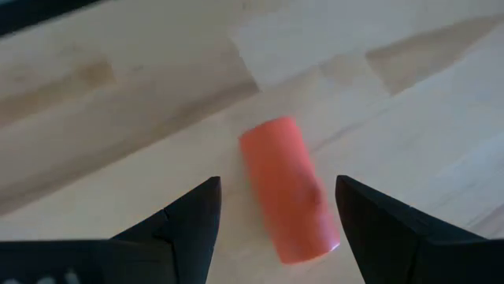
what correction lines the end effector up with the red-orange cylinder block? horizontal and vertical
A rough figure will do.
Right 0.00 metres / down 0.01 metres
